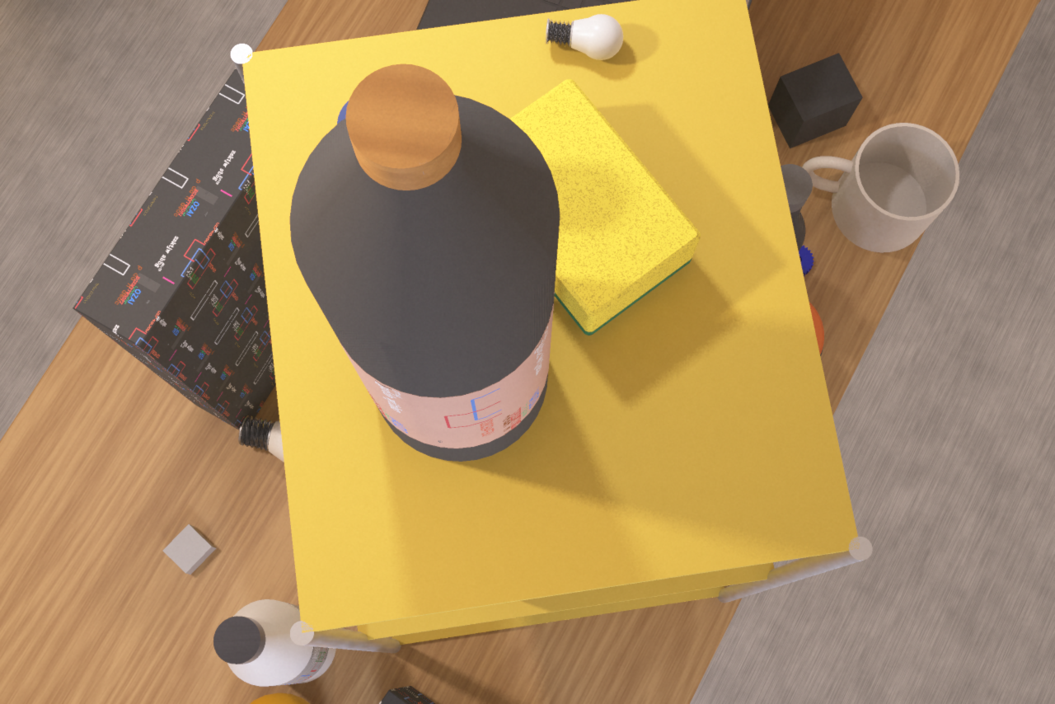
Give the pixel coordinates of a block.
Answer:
(814, 100)

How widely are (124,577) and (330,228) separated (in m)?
0.750

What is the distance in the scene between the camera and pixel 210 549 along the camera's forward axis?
40.99 inches

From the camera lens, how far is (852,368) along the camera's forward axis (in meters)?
1.090

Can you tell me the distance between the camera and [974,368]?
1853 mm

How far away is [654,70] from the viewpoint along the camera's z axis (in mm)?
680

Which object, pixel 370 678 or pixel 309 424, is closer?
pixel 309 424

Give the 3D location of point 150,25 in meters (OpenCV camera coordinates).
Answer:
(-0.587, -0.508, 1.982)

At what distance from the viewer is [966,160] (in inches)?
75.98

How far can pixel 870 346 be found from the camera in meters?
1.860

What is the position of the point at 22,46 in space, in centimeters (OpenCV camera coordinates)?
(-78.2, -47.3, 197.3)

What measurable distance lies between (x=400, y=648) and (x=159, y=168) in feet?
3.698

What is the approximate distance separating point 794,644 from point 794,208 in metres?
1.023

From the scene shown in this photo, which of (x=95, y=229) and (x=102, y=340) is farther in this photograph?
(x=95, y=229)

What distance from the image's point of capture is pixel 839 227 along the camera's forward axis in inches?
44.04

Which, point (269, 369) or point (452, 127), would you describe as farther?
point (269, 369)

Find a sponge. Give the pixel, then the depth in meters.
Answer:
[604,211], 0.620 meters

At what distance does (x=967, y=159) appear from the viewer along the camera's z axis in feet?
6.333

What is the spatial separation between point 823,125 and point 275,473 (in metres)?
0.560
